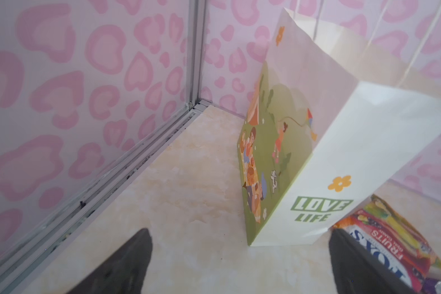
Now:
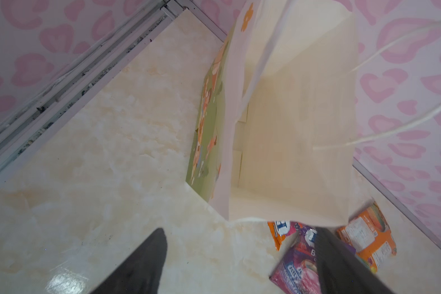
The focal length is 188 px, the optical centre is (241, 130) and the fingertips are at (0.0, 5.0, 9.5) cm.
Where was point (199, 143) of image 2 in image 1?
[258, 190]
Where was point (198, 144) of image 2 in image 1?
[254, 193]
